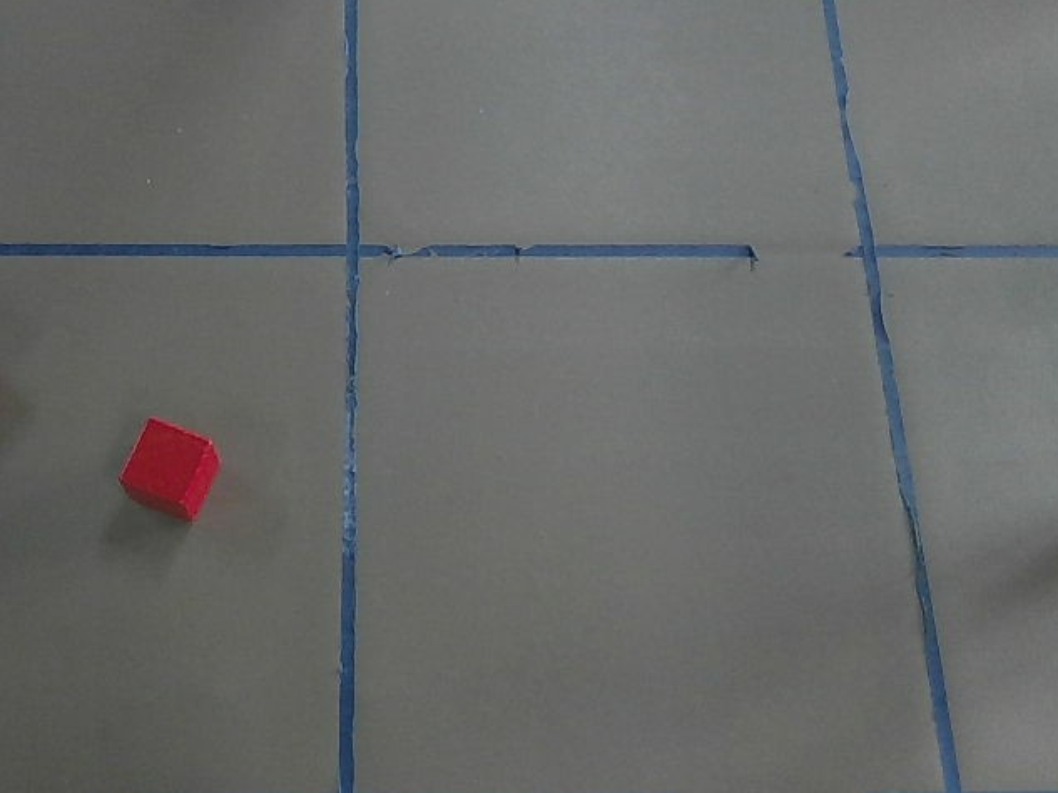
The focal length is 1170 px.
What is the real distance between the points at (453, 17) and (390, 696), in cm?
55.5
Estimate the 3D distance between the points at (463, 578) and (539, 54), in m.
0.442
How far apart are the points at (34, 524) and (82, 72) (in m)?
0.377
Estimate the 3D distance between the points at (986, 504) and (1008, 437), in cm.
5.7
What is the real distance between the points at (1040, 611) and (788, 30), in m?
0.495
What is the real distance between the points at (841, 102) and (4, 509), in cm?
72.3
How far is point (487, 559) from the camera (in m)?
0.815
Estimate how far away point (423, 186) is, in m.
0.919
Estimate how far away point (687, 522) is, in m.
0.826
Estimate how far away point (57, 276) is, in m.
0.893
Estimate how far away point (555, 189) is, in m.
0.920
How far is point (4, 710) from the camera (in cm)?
77.5
